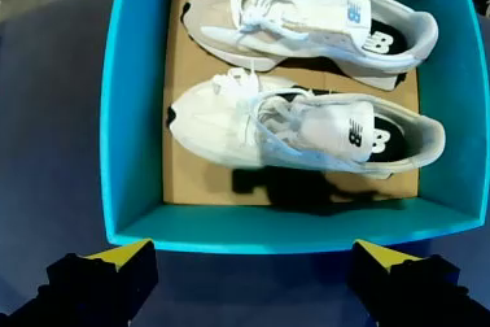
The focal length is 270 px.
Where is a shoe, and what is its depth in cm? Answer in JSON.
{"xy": [243, 118], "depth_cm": 24.9}
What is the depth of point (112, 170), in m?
0.207
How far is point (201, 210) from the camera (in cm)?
30.5
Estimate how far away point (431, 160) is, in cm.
22.4
